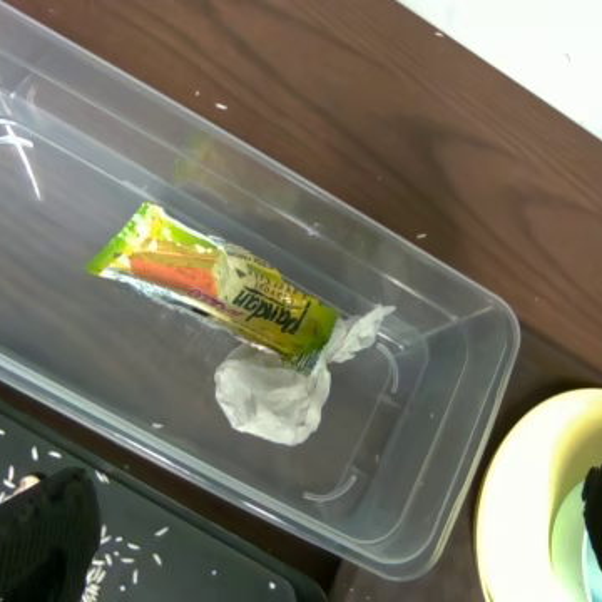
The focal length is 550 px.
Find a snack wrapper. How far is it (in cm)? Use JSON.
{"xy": [206, 275], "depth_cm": 30.0}
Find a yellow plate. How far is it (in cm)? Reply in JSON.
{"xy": [589, 427], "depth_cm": 35.5}
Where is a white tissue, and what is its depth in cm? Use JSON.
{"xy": [273, 398], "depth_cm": 28.9}
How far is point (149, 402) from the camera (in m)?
0.30
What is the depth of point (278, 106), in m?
0.38
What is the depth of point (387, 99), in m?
0.40
